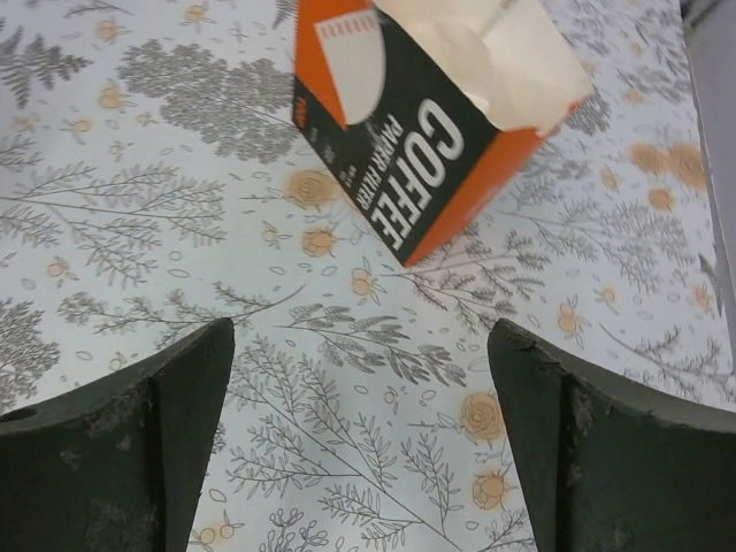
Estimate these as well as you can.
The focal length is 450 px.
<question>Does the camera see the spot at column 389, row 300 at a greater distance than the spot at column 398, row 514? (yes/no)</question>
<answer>yes</answer>
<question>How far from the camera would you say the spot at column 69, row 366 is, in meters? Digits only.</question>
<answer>0.228</answer>
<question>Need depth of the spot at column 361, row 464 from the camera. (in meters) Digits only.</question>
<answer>0.238</answer>
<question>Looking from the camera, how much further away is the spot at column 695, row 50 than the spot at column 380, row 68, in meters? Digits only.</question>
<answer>0.251</answer>
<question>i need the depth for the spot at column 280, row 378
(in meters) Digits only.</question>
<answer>0.246</answer>
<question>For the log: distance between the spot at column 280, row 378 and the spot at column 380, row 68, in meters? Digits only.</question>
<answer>0.166</answer>
